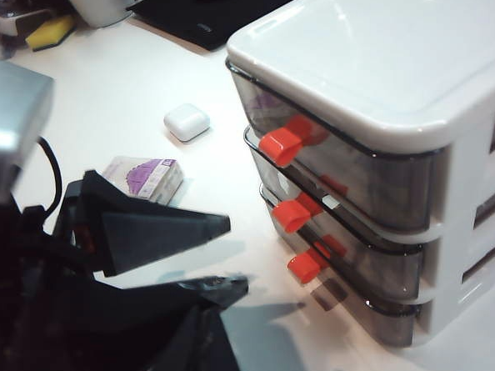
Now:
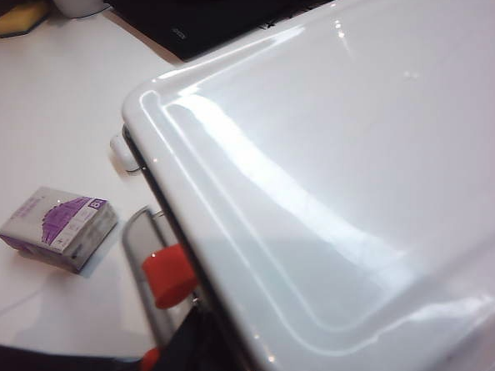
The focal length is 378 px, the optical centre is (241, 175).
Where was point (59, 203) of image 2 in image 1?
[136, 165]
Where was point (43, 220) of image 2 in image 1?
[126, 178]
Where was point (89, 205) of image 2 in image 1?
[162, 164]
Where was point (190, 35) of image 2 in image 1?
[214, 28]
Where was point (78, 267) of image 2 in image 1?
hidden
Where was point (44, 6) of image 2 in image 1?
[70, 20]
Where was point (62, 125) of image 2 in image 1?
[114, 114]
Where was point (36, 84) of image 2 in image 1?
[80, 85]
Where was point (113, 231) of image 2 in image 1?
[181, 186]
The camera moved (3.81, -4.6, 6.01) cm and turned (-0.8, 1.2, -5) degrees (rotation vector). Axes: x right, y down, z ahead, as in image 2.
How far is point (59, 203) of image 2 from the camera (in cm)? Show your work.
Same point in image 1: (136, 165)
Lens distortion: small
With the camera's turn undone = (136, 165) rotated by (0.8, -1.2, 5) degrees = (129, 150)
Parallax in x = 129 - 59 = 70 px
Pixels from centre = 129 - 241 = -112 px
Depth = (focal length × move right - pixels from centre × move ahead) / parallax = (378 × 3.81 - (-112) × 6.01) / 70 = (1440.18 - (-673.12)) / 70 = 2113.3 / 70 = 30.2 cm
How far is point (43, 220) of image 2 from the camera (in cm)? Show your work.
Same point in image 1: (126, 178)
Lens distortion: small
With the camera's turn undone = (126, 178) rotated by (0.8, -1.2, 5) degrees = (118, 162)
Parallax in x = 118 - 43 = 75 px
Pixels from centre = 118 - 241 = -123 px
Depth = (focal length × move right - pixels from centre × move ahead) / parallax = (378 × 3.81 - (-123) × 6.01) / 75 = (1440.18 - (-739.23)) / 75 = 2179.41 / 75 = 29.1 cm
